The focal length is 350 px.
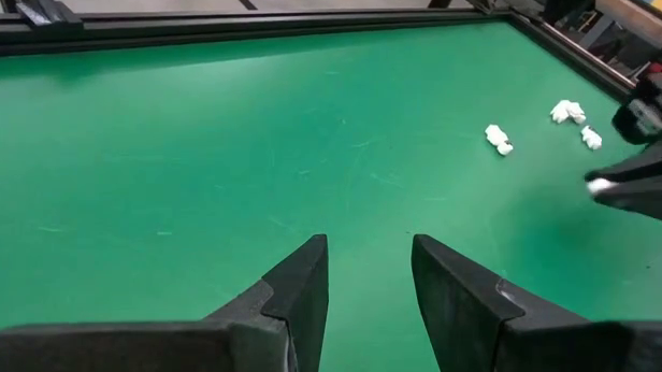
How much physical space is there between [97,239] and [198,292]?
0.186ft

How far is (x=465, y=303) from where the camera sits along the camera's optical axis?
7.0cm

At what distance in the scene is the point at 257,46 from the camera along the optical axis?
0.33 metres

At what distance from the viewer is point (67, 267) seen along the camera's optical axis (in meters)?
0.16

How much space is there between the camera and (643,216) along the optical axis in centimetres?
34.6

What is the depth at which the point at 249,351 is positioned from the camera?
0.04 metres

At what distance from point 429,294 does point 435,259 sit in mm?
11

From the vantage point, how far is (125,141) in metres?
0.21

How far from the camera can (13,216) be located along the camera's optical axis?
16.6 cm

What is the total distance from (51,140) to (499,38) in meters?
0.61

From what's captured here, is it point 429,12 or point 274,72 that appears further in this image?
point 429,12

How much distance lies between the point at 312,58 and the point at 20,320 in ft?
0.95

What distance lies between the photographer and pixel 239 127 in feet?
0.82

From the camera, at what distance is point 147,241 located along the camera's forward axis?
7.02 inches

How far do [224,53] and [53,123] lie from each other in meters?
0.14

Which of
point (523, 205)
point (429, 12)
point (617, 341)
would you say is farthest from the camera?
point (429, 12)

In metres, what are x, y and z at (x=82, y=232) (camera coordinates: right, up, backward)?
(-0.122, -0.023, -0.171)

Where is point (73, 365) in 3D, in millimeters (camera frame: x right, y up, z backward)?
(-27, -19, -37)

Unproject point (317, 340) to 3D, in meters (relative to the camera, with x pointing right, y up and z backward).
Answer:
(-0.003, -0.038, -0.086)

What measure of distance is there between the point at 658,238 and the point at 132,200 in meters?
0.45

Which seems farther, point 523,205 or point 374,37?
point 374,37

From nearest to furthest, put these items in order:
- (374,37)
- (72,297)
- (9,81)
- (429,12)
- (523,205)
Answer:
(72,297) < (9,81) < (523,205) < (374,37) < (429,12)

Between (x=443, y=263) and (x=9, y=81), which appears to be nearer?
(x=443, y=263)
